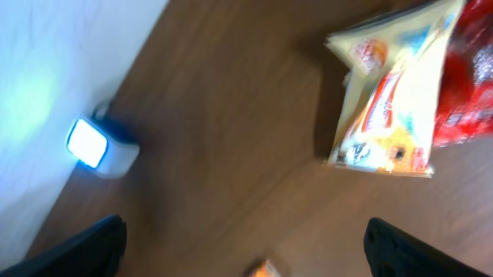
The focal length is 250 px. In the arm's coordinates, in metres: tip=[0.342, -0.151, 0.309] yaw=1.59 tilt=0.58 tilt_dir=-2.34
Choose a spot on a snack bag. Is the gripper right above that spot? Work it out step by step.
Snack bag: at (390, 48)
Going straight down, the gripper lands at: (328, 157)
Offset right in the image ≈ 0.067 m
Offset up in the image ≈ 0.124 m
Image right, in the arm's axes = (cos(yaw), sin(yaw)) = (cos(1.59), sin(1.59)) = (-0.019, 1.000)
Image up, in the arm's axes = (-sin(yaw), cos(yaw)) = (-1.000, -0.019)
Move = offset right × image right + offset up × image up = 0.067 × (-0.019, 1.000) + 0.124 × (-1.000, -0.019) = (-0.125, 0.065) m
New position = tip + move = (0.342, -0.151) + (-0.125, 0.065) = (0.217, -0.086) m
Length of the move = √((-0.125)² + 0.065²) = 0.141 m
Lined up (within 0.02 m)? 0.141 ≥ 0.02, so no
